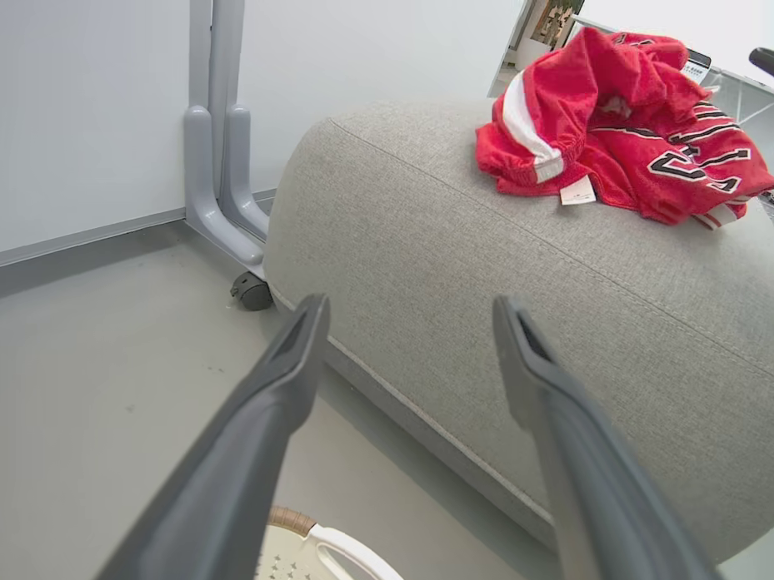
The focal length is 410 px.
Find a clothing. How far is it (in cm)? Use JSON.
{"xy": [674, 144], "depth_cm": 34.4}
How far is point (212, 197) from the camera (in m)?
0.61
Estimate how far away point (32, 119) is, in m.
0.40
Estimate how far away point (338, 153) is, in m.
0.39
